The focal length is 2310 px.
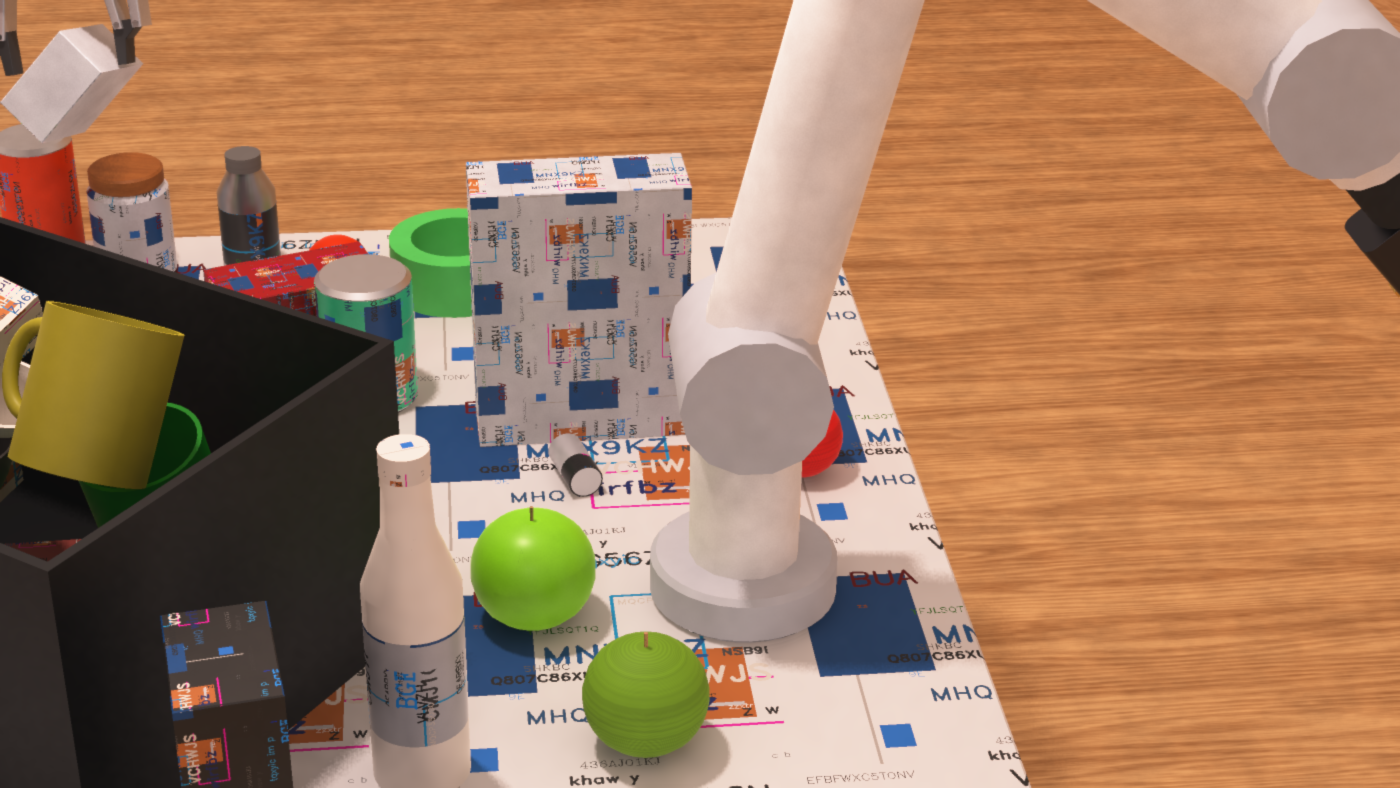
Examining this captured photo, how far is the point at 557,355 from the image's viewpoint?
1726 mm

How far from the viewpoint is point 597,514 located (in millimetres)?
1677

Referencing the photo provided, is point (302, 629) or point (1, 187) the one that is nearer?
point (302, 629)

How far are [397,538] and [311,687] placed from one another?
0.628 ft

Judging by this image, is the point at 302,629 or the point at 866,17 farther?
the point at 302,629

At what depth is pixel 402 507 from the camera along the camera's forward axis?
4.306ft

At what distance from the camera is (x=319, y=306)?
1757mm

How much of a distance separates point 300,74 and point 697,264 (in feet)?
6.979

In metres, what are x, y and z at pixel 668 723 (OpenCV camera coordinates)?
(-0.019, 0.200, 1.399)

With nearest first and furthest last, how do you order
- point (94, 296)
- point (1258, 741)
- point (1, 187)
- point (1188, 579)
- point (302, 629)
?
point (302, 629), point (94, 296), point (1, 187), point (1258, 741), point (1188, 579)

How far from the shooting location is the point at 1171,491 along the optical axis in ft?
9.367

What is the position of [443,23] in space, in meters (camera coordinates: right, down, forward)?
(-0.468, -0.677, 4.216)

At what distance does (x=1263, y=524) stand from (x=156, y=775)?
1.758m

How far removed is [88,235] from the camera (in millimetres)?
3436

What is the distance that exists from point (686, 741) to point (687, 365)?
236 mm

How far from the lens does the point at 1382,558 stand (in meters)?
2.732

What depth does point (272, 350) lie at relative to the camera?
1494 millimetres
